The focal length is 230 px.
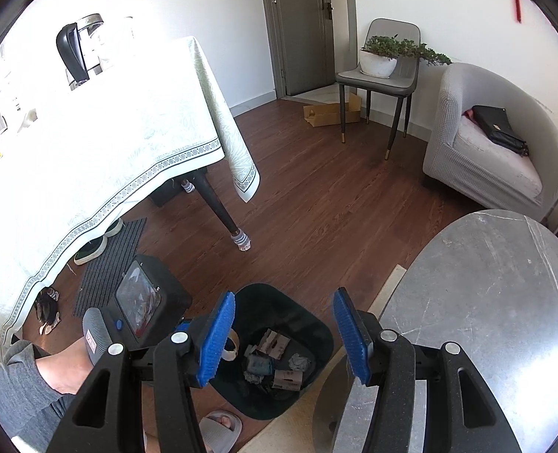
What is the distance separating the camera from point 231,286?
30.09 inches

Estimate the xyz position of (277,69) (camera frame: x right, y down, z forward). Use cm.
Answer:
(-2.6, -151.9, 182.7)

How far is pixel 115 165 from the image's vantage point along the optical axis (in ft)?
1.13

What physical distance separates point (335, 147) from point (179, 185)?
92.1 centimetres

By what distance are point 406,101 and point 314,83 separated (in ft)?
4.53

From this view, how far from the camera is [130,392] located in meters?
0.05

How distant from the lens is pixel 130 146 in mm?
351

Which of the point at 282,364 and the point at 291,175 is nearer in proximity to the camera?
the point at 282,364

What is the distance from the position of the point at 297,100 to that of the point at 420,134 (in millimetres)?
1214

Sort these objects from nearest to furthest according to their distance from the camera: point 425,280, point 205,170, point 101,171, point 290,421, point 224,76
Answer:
point 425,280
point 101,171
point 290,421
point 205,170
point 224,76

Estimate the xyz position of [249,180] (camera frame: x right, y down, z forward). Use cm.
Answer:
(-7.4, -11.4, 55.4)

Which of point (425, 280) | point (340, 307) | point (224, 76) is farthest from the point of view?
point (224, 76)

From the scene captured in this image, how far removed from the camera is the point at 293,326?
1.858ft

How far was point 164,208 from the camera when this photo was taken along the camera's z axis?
43.31 inches

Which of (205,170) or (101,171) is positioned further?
(205,170)

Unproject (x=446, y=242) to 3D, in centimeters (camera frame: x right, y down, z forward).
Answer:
(16.6, 1.5, 18.0)

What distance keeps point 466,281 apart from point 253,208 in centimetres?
91.6

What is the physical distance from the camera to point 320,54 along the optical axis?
1.95 meters

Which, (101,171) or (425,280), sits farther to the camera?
(101,171)

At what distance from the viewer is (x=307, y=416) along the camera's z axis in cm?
45.2

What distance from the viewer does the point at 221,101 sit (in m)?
0.42

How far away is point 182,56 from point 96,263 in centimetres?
109.8

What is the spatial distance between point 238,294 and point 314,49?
8.332 ft
